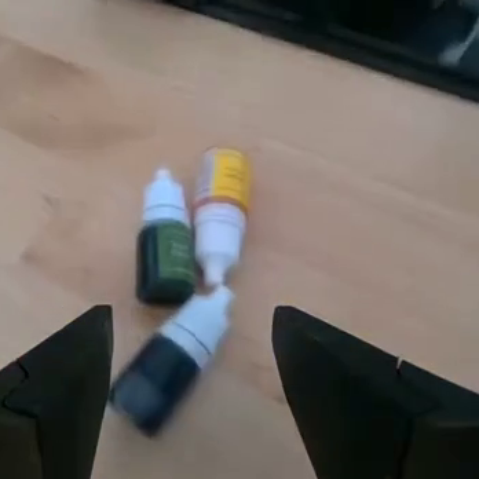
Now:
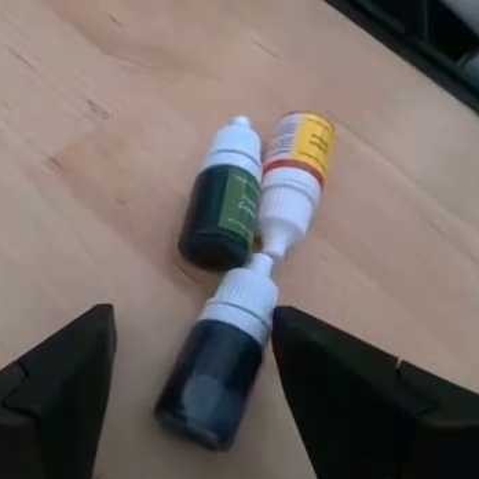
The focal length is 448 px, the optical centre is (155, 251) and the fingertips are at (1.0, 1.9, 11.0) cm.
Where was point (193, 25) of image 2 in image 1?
[118, 96]
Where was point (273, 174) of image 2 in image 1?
[199, 213]
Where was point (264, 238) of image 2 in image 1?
[204, 270]
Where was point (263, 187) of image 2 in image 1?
[194, 226]
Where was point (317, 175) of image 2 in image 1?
[237, 203]
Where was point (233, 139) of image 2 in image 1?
[158, 195]
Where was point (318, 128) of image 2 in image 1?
[230, 160]
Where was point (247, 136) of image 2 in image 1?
[169, 189]
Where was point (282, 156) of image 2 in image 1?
[205, 194]
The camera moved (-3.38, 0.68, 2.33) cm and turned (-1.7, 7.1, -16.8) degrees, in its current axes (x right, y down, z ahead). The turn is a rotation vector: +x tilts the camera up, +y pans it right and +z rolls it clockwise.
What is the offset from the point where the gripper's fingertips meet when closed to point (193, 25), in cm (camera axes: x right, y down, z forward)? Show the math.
In image 1: (118, 96)
Lens distortion: small
Corrected for the turn = (118, 96) rotated by (1.7, -7.1, 16.8) degrees = (111, 67)
Disparity in x = 111 − 193 = -82 px
Pixels from centre = 111 − 155 = -44 px
Depth = (focal length × move right − pixels from centre × move ahead) ÷ disparity = (448 × (-3.38) − (-44) × 2.33) ÷ (-82) = (-1514.24 − (-102.52)) ÷ (-82) = -1411.72 ÷ (-82) = 17.2 cm
Right of the camera = (x − centre x) × depth ÷ focal length = (193 − 155) × 17.2 ÷ 448 = 1.5 cm
Down from the camera = (y − centre y) × depth ÷ focal length = (25 − 251) × 17.2 ÷ 448 = -8.7 cm
Offset = (right, down, depth) − fingertips = (1.5, -8.7, 17.2) − (1.0, 1.9, 11.0) = (0.5, -10.6, 6.2) cm
Would the fingertips close on that exact spot? no
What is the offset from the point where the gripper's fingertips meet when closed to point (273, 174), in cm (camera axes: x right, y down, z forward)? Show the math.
In image 1: (199, 213)
Lens distortion: small
Corrected for the turn = (199, 213) rotated by (1.7, -7.1, 16.8) degrees = (155, 206)
Disparity in x = 155 − 273 = -118 px
Pixels from centre = 155 − 155 = 0 px
Depth = (focal length × move right − pixels from centre × move ahead) ÷ disparity = (448 × (-3.38) − 0 × 2.33) ÷ (-118) = (-1514.24 − 0) ÷ (-118) = -1514.24 ÷ (-118) = 12.8 cm
Right of the camera = (x − centre x) × depth ÷ focal length = (273 − 155) × 12.8 ÷ 448 = 3.4 cm
Down from the camera = (y − centre y) × depth ÷ focal length = (174 − 251) × 12.8 ÷ 448 = -2.2 cm
Offset = (right, down, depth) − fingertips = (3.4, -2.2, 12.8) − (1.0, 1.9, 11.0) = (2.4, -4.1, 1.8) cm
Would the fingertips close on that exact spot? no
